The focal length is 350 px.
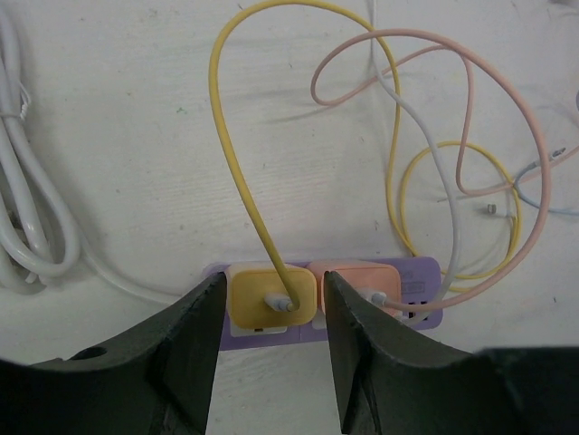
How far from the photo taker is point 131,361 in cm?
6.5

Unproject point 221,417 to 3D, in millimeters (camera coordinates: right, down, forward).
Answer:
(-47, 125, 222)

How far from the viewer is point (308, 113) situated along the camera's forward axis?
25.9 centimetres

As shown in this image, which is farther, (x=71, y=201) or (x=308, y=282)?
(x=71, y=201)

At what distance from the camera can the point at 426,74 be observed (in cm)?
29.2

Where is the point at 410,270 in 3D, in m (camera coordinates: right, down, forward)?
(0.077, 0.033, 0.235)

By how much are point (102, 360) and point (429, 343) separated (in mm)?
67

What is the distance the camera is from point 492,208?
11.44 inches

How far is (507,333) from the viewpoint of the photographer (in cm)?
28.9

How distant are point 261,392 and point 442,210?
0.634 feet

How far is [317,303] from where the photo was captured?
0.578ft

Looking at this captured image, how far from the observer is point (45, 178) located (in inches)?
7.55

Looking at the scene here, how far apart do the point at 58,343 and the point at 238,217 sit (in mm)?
128

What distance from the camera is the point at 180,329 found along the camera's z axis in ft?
0.288

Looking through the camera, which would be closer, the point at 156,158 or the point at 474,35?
the point at 156,158

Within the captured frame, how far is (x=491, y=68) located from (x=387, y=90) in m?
0.103

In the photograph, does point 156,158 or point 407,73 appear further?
point 407,73
